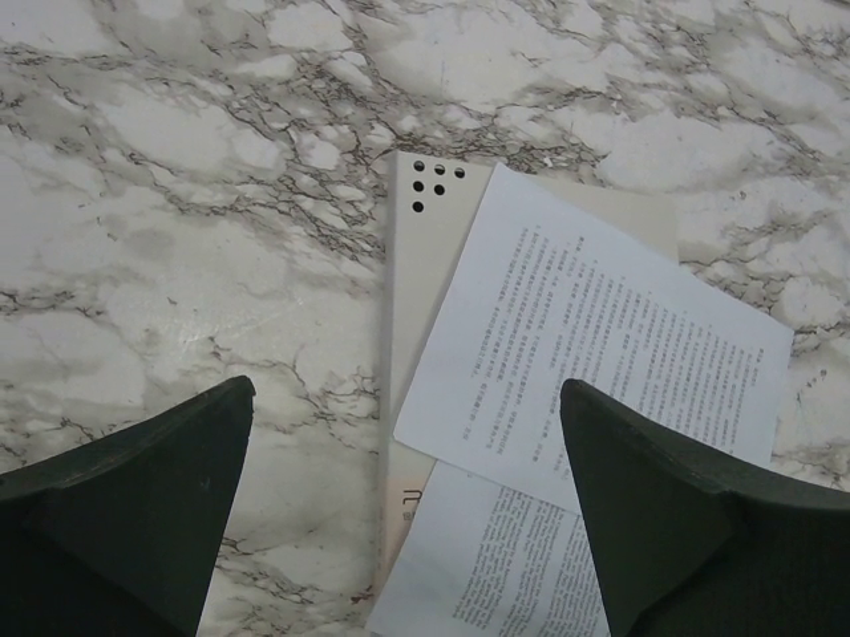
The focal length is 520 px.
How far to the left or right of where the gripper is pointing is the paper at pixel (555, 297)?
Right by 3.9 in

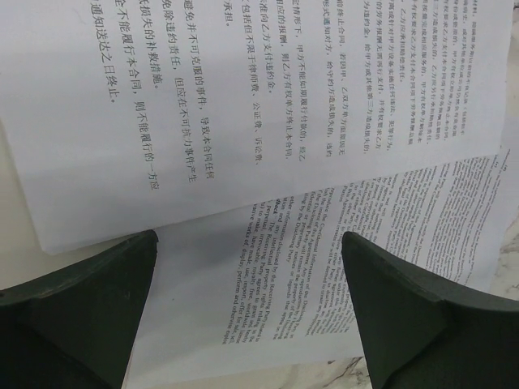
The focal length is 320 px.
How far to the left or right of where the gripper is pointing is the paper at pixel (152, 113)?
Left by 1.5 in

